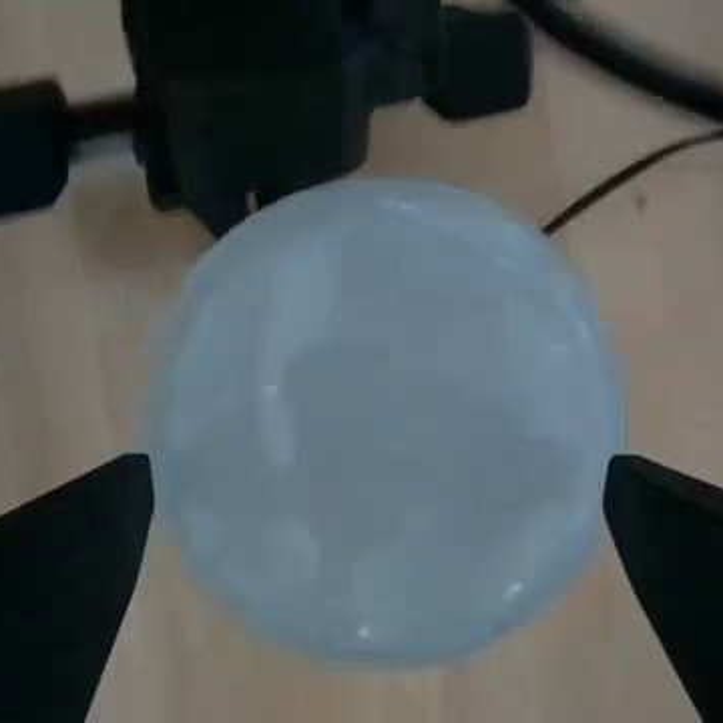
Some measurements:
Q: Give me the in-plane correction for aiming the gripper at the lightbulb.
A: Right: 0.004 m, up: 0.001 m
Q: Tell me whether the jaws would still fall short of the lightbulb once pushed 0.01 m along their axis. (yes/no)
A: Yes
